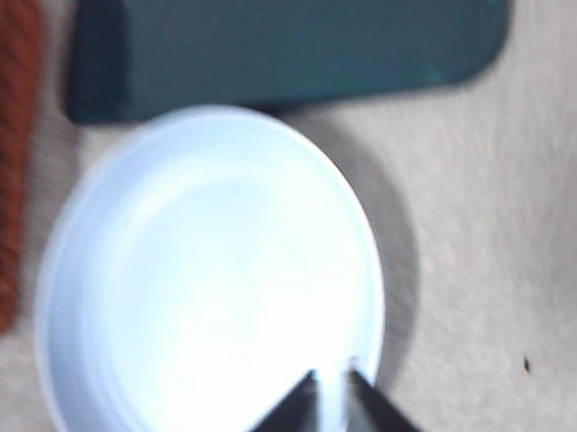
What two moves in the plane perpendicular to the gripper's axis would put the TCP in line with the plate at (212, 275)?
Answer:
The gripper should go 2.5 in to the left and 1.0 in down.
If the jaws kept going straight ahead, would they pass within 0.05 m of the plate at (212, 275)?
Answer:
Nope.
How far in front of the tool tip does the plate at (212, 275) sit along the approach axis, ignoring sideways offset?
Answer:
Roughly 6.0 in ahead of the tips.
